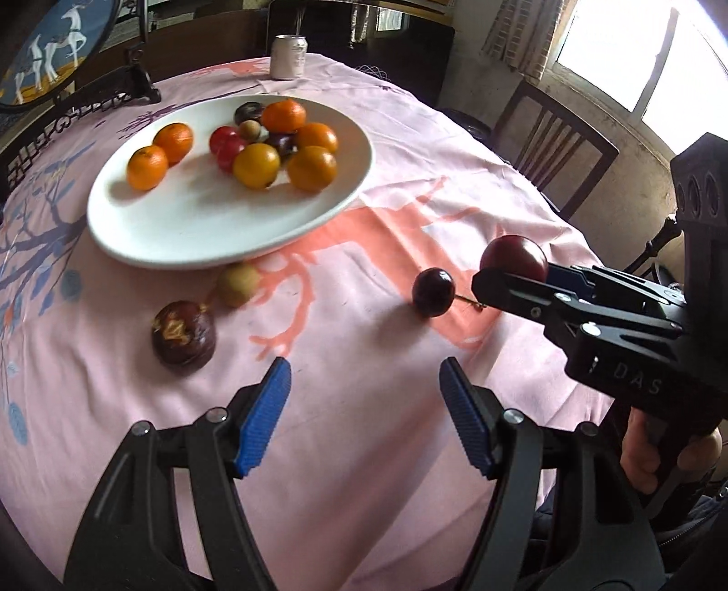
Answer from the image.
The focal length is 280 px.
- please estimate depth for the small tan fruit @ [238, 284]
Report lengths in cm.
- ~14.1 centimeters
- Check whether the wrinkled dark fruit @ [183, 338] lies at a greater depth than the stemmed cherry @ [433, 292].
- nope
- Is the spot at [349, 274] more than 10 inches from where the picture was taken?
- nope
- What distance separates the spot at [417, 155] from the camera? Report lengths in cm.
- ~27.7 centimeters
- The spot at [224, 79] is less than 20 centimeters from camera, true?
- nope
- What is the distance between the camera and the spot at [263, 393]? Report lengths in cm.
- ~8.8 centimeters
